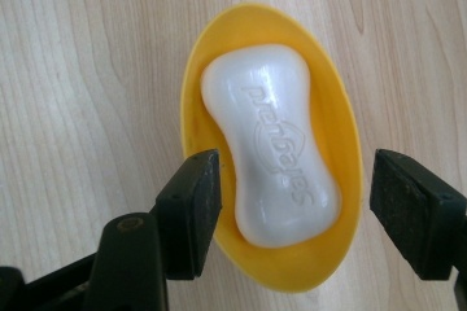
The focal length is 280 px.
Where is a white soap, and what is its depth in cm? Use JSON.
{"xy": [273, 141], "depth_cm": 12.3}
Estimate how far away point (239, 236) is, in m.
0.132
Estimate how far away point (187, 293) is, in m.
0.175
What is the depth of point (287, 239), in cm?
12.7
